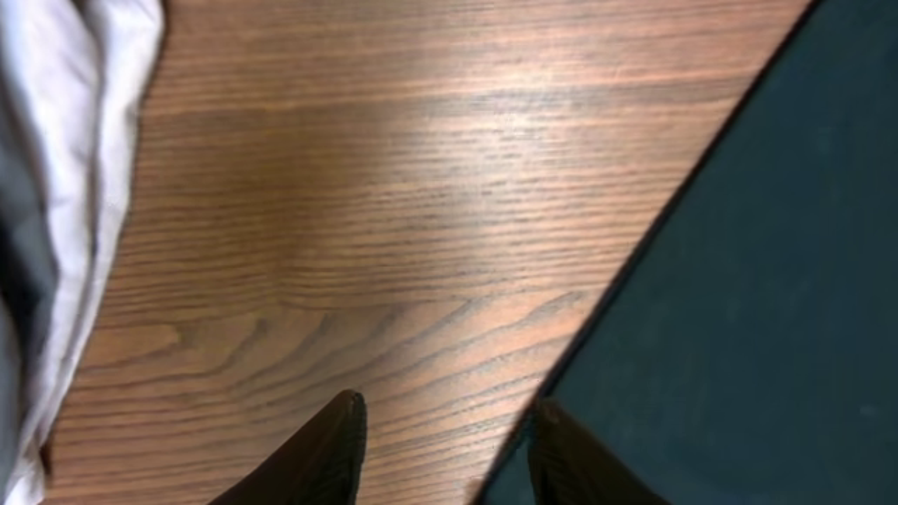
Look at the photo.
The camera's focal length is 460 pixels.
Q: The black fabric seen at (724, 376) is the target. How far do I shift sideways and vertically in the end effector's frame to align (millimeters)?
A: Move 141 mm to the right and 86 mm down.
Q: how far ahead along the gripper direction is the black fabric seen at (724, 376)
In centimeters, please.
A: Looks like 11.0 cm.
